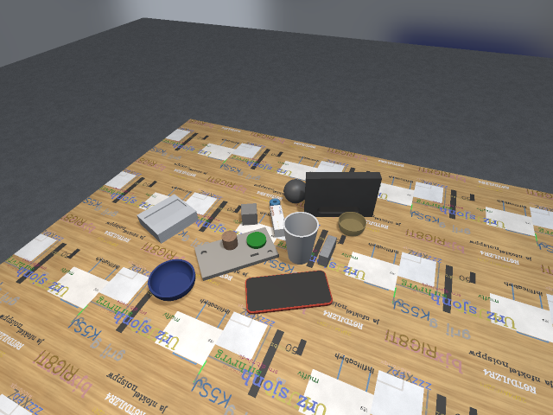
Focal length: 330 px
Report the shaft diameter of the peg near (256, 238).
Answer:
approximately 0.041 meters
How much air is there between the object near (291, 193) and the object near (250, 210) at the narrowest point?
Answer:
approximately 0.072 meters
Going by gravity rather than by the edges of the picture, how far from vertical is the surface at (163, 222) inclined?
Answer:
approximately 84 degrees
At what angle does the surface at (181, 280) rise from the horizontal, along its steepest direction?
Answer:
approximately 0 degrees
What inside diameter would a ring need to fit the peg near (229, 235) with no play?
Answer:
approximately 0.030 meters
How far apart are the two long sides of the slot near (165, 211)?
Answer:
approximately 0.037 meters
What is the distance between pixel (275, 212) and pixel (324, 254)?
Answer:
approximately 0.157 meters
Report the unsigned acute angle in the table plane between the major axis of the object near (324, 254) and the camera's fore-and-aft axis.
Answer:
approximately 26 degrees
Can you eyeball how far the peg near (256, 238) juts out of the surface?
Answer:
approximately 0.008 meters
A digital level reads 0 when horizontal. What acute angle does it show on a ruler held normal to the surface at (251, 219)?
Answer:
approximately 0 degrees
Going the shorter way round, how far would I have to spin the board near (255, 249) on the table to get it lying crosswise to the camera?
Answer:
approximately 21 degrees
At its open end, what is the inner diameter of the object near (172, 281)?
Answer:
approximately 0.076 meters
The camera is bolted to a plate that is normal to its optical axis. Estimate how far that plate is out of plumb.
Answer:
approximately 42 degrees
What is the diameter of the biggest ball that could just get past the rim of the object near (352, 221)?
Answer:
approximately 0.056 meters
